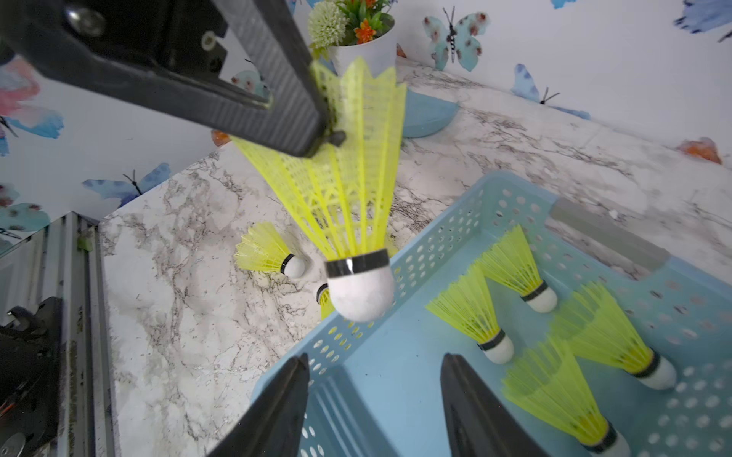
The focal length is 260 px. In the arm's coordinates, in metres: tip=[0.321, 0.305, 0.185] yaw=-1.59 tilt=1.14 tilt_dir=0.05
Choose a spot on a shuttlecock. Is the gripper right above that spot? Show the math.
Shuttlecock: at (507, 261)
Spot straight below the gripper: (399, 414)
Offset right in the image ≈ 0.115 m
Offset up in the image ≈ 0.111 m
Image right, in the arm's axes = (cos(yaw), sin(yaw)) = (cos(-1.59), sin(-1.59)) = (-0.019, -1.000)
Image up, in the arm's axes = (-sin(yaw), cos(yaw)) = (1.000, -0.019)
Move = offset right × image right + offset up × image up = 0.115 × (-0.019, -1.000) + 0.111 × (1.000, -0.019) = (0.109, -0.117) m
New position = tip + move = (0.321, 0.305) + (0.109, -0.117) = (0.430, 0.188) m
Distance to move = √(0.109² + (-0.117)²) = 0.160 m
Lined up (within 0.02 m)? 0.160 ≥ 0.02, so no
